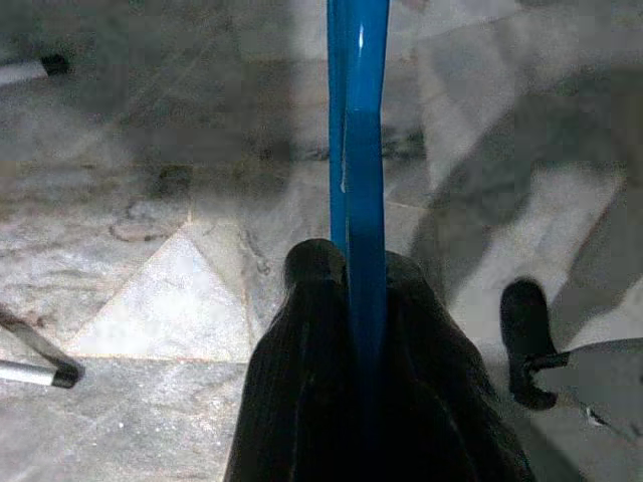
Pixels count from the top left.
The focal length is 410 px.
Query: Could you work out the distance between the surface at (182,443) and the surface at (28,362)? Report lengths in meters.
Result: 0.276
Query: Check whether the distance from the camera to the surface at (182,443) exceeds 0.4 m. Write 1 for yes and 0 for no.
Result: 1
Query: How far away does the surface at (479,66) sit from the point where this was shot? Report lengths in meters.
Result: 0.639
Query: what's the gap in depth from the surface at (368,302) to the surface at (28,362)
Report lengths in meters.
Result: 0.576
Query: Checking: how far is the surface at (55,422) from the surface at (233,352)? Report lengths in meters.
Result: 0.304
